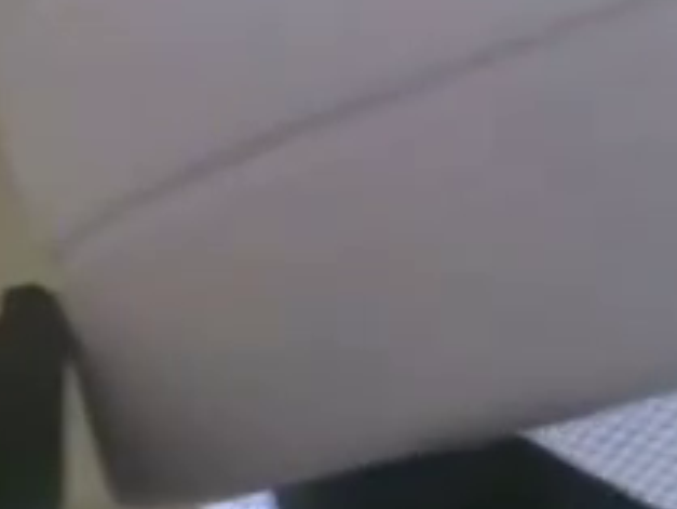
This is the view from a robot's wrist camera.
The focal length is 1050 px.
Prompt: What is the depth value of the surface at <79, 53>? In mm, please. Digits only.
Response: 83

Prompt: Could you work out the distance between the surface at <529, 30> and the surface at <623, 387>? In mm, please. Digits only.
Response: 25

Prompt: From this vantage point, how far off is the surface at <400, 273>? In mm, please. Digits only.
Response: 78

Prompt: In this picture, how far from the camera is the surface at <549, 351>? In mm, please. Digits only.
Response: 78

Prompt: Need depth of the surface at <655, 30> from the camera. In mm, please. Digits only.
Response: 73

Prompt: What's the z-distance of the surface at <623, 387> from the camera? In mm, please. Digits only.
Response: 79

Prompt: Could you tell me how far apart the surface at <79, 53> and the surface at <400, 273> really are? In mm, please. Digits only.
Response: 31

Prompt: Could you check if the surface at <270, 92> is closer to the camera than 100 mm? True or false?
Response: true

